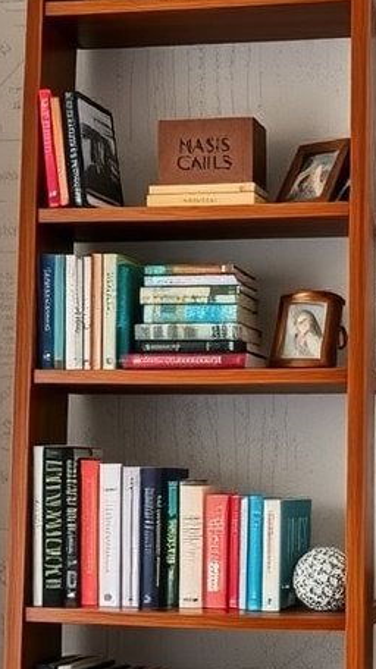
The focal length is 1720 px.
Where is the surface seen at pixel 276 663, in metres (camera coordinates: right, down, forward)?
(0.17, 0.63, 3.26)

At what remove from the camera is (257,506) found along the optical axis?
2.94 m

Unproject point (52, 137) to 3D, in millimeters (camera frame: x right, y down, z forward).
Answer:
(-238, -345, 3048)

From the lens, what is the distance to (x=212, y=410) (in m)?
3.32

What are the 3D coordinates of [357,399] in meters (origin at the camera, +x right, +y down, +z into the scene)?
(0.28, 0.11, 2.88)

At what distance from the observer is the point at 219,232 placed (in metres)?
3.21

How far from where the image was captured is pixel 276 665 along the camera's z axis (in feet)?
10.7

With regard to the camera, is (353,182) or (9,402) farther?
(9,402)

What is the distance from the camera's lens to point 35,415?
3063mm

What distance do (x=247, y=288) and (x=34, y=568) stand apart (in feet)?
2.06

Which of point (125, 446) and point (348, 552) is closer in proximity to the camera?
point (348, 552)

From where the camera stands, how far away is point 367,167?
2972mm

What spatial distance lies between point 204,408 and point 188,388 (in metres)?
0.25

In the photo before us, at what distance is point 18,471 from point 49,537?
127mm

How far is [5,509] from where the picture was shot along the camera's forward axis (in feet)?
11.3

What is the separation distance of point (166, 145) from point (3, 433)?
0.71m

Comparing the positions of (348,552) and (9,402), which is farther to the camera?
(9,402)

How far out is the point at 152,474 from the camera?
2.96m

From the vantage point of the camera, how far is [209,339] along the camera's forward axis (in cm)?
300

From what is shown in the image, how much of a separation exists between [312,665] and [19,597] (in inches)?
24.5

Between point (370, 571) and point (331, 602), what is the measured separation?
0.12 meters
